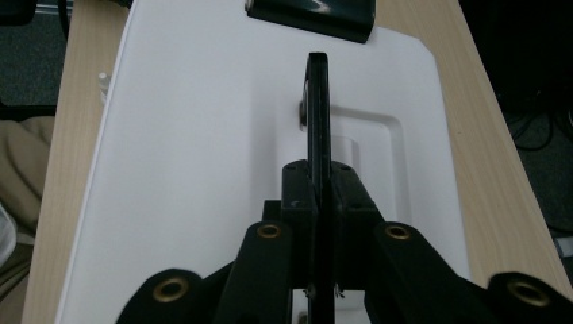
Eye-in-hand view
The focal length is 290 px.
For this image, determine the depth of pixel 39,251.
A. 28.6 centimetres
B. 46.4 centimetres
A. 28.6 centimetres
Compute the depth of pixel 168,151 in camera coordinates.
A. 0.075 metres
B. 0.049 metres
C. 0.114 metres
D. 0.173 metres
C. 0.114 metres
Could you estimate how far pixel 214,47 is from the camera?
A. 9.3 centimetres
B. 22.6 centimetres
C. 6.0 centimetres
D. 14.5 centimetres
D. 14.5 centimetres
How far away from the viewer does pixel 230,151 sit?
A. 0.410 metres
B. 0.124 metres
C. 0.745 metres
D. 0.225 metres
B. 0.124 metres
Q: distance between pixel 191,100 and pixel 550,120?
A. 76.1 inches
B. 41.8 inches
A. 76.1 inches
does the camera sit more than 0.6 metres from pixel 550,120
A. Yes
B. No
A. Yes
